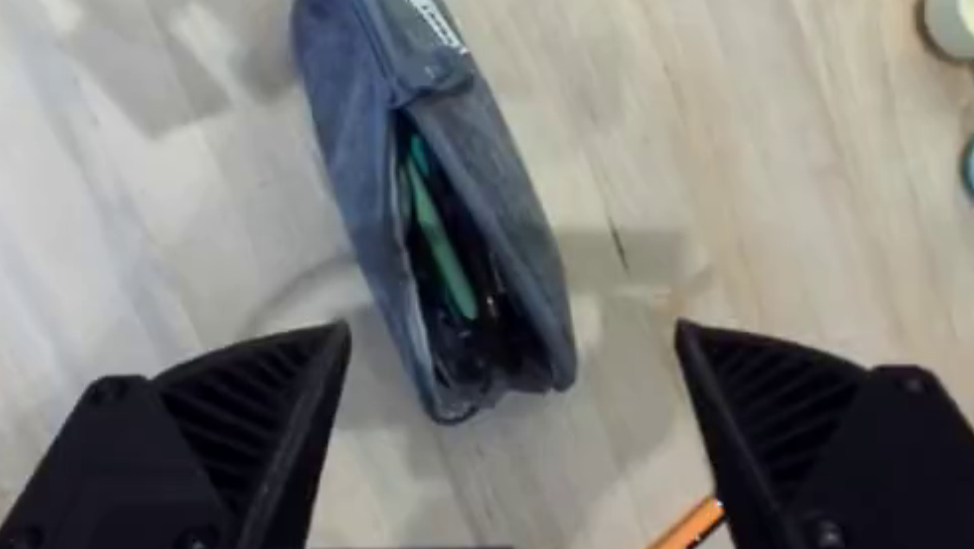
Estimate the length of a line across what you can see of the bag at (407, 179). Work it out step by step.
Real size ~ 8.5 cm
Endpoints: (340, 208), (509, 137)
Apparent size = sqrt((509 - 340)**2 + (208 - 137)**2) = 183 px
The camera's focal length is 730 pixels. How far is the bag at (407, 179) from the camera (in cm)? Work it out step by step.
Depth = focal length * real size / apparent size = 730 * 8.5 / 183 = 33.9 cm
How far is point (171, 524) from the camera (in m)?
0.11
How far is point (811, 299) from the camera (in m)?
0.41
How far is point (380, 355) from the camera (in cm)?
39.3
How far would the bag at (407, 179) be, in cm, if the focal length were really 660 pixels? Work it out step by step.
Depth = focal length * real size / apparent size = 660 * 8.5 / 183 = 30.7 cm
